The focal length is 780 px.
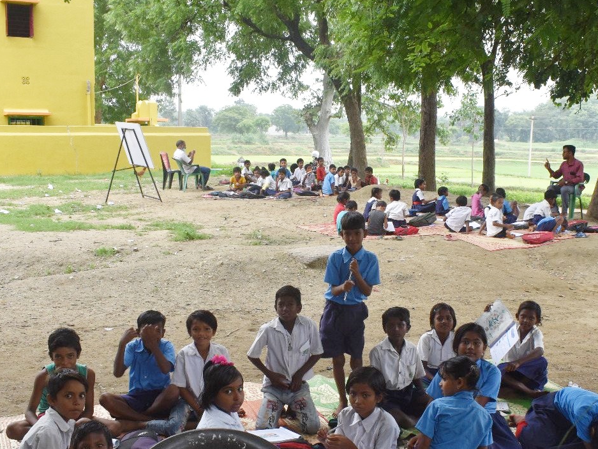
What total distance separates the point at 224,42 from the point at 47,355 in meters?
22.0

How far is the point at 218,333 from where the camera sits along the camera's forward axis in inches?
301

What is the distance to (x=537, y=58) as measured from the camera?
19.3ft

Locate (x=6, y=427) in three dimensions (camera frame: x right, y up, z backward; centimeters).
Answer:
(-186, -130, -513)

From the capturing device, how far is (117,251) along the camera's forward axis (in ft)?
35.5

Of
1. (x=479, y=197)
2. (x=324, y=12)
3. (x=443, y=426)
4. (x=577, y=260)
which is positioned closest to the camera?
(x=443, y=426)

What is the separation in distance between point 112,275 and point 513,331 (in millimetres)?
5478

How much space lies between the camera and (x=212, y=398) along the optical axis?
425 cm

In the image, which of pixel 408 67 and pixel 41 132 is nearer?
pixel 408 67

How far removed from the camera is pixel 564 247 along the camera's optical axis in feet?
38.1

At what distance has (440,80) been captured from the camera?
20.4 feet

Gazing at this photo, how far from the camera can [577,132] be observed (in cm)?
7731

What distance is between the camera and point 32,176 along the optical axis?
23201 mm

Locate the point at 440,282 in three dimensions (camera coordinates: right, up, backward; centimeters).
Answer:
(181, -75, -990)

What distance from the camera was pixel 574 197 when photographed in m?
14.8

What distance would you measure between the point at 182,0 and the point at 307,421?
1437 centimetres

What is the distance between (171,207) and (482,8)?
39.9ft

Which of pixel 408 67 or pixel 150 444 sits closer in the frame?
pixel 150 444

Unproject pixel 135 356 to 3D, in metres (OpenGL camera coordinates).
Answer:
(-1.07, -0.88, -5.24)

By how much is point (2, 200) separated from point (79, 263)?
7395 mm

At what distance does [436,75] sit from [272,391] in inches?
106

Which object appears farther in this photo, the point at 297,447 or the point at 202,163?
the point at 202,163

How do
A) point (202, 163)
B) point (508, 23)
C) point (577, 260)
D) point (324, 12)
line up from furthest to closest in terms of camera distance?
point (202, 163), point (324, 12), point (577, 260), point (508, 23)
